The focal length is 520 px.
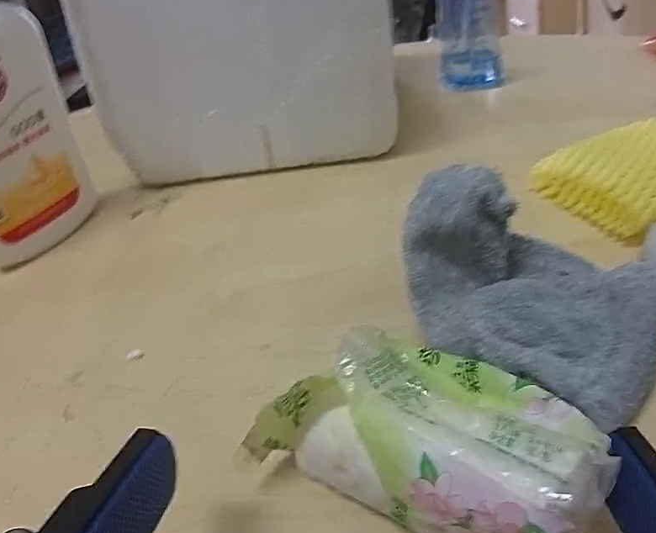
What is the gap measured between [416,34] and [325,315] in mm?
3148

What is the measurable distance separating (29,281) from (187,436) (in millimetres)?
157

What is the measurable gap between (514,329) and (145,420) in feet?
0.40

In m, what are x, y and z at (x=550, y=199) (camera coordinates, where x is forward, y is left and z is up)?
(0.222, -0.102, 0.031)

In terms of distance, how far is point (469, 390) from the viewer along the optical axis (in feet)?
0.35

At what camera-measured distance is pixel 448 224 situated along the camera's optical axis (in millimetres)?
156

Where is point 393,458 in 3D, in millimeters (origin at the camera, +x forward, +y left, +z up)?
(103, -13, -40)

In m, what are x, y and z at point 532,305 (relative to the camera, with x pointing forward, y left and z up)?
(0.139, -0.058, -0.011)

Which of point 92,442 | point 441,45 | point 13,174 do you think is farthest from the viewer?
point 441,45

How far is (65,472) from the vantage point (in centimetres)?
14.9

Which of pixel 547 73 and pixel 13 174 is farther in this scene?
pixel 547 73

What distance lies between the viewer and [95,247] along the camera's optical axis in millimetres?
260

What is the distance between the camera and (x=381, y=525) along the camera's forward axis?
12.1 cm

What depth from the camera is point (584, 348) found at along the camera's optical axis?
0.435 ft

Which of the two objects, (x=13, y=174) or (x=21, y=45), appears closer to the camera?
(x=21, y=45)

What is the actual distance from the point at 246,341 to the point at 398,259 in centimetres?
6.9

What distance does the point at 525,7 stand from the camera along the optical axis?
1.48 metres

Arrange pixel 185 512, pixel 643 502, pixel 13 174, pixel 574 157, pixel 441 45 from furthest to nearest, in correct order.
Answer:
pixel 441 45 > pixel 13 174 > pixel 574 157 > pixel 185 512 > pixel 643 502

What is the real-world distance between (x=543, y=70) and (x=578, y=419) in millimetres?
358

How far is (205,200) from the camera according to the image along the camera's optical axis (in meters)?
0.28

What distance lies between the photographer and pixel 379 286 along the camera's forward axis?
0.644 ft

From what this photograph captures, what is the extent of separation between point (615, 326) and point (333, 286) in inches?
4.17

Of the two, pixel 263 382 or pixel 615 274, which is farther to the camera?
pixel 263 382
